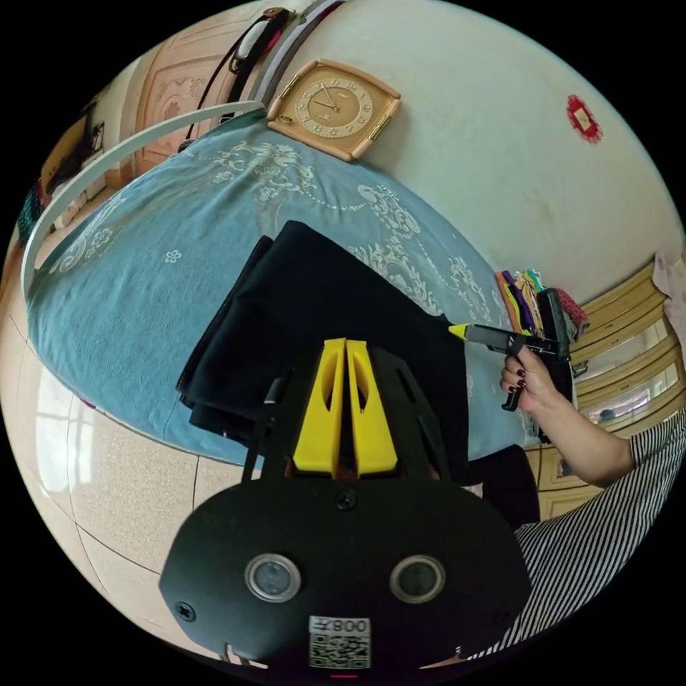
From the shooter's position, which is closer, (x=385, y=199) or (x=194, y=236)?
(x=194, y=236)

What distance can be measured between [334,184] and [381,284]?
1.707 ft

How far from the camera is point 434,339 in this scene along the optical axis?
472 mm

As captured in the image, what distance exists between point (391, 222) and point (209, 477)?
1.404 metres

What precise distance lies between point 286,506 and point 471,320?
2.940 ft

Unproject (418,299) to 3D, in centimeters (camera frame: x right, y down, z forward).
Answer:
(21.5, -14.8, 56.7)

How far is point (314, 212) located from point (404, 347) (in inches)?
17.27

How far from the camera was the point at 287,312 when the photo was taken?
0.282m

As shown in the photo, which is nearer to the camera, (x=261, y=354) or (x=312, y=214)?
(x=261, y=354)

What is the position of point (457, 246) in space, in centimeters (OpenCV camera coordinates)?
(65.1, -60.3, 97.9)

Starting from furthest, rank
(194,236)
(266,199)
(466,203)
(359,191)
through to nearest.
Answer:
(466,203)
(359,191)
(266,199)
(194,236)

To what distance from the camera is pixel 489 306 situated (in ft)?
3.132

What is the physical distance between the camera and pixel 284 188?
462mm

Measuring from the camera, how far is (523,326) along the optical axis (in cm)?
102.9

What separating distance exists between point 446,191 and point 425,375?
1.232 meters

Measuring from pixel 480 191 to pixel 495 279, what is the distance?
0.674 metres

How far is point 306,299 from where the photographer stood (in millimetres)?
303

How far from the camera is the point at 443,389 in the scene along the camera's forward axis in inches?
17.37

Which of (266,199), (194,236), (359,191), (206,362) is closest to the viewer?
(206,362)

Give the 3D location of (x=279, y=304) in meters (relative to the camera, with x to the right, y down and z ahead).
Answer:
(-0.098, -0.066, 0.278)

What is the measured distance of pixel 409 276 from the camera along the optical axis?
589 millimetres

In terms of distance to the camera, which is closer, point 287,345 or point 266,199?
point 287,345

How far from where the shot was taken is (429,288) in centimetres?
62.9
